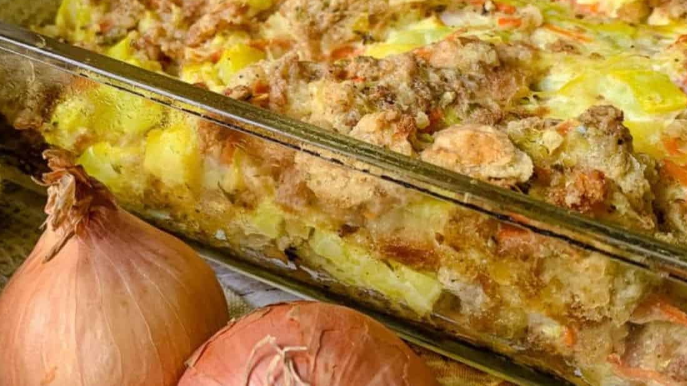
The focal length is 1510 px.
Where along the depth axis is the brown onion near (306, 350), counting from the camera (cm)?
Answer:
37.0 cm.
What is the distance between the camera and pixel (487, 236) (cm)?
Answer:
38.3 cm.
I want to know how far pixel (292, 232) is from the camera. (Unit: cm)
Answer:
41.9 cm.
